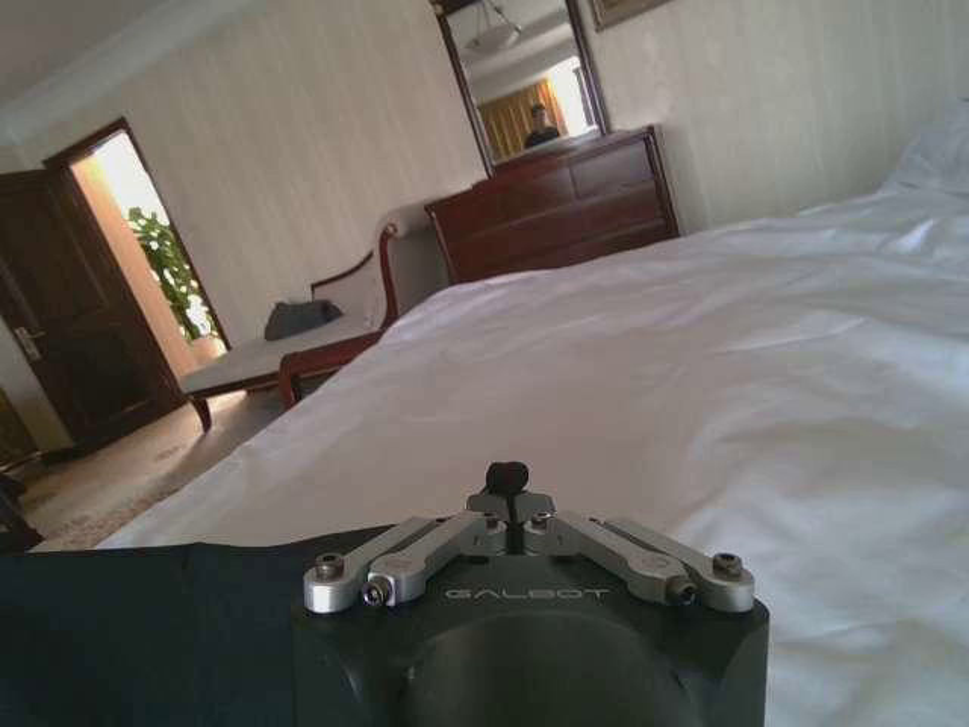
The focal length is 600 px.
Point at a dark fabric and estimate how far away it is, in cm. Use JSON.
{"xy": [291, 318], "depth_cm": 372.5}
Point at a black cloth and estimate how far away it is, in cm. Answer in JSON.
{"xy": [550, 132], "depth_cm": 311.6}
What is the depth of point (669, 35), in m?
2.811
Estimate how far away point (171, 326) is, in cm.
495.1
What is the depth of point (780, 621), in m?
0.293
